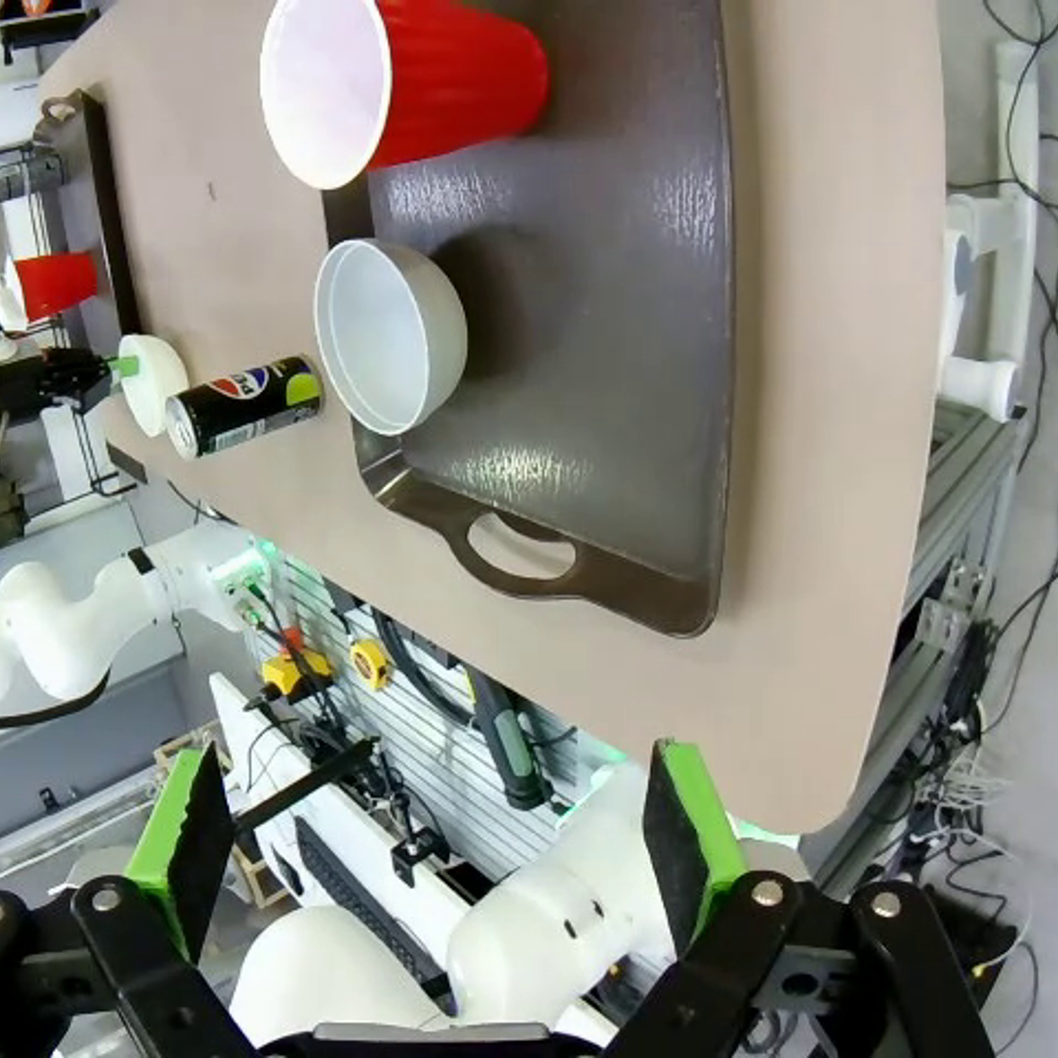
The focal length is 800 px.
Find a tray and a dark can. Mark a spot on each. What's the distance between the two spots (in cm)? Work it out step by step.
Tray: at (578, 232), depth ≈ 36.2 cm
Dark can: at (254, 402), depth ≈ 58.3 cm
Difference across the image ≈ 20.5 cm
Depth difference = 58.3 - 36.2 = 22.1 cm
Total distance = √(difference across the image² + depth difference²) = √(20.5² + 22.1²) = 30.1 cm
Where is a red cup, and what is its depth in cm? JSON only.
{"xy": [329, 67], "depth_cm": 30.7}
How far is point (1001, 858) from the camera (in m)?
1.065
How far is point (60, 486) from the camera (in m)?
4.223
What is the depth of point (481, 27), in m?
0.301
